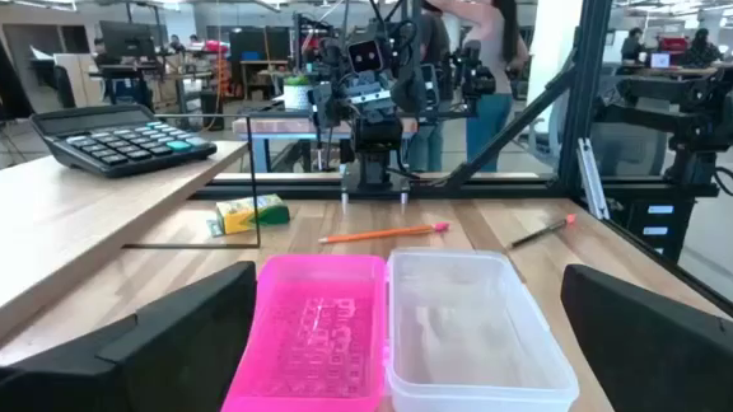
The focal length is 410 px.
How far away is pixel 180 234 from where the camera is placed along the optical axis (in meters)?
0.576

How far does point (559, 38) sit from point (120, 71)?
3573 millimetres

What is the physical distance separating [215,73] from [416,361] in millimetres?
3901

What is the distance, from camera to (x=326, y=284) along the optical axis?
0.438 metres

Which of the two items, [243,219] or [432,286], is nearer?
[432,286]

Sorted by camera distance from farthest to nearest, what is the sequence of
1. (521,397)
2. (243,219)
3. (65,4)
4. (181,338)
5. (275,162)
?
(65,4) > (275,162) > (243,219) > (521,397) > (181,338)

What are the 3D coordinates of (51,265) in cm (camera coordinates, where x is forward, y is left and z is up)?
(21.3, 16.0, -3.0)

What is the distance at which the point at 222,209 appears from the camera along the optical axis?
0.627m

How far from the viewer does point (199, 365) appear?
7.9cm

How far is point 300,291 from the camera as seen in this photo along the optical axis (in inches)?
16.89

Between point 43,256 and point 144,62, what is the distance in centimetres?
400.8

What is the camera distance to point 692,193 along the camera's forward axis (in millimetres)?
681

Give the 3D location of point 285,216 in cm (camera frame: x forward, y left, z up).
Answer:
(62.9, 12.2, -1.7)

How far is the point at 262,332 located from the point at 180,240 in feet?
0.838

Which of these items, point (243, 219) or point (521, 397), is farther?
point (243, 219)

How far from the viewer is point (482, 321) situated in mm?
374

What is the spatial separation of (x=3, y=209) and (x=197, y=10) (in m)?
3.938

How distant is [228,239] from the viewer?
22.03 inches

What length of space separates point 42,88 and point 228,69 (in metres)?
1.580

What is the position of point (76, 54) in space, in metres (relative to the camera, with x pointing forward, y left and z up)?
(3.664, 2.514, 1.321)

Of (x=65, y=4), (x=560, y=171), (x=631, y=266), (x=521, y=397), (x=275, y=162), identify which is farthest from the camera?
(x=65, y=4)

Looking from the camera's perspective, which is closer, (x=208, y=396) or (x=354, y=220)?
(x=208, y=396)

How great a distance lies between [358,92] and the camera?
609 mm
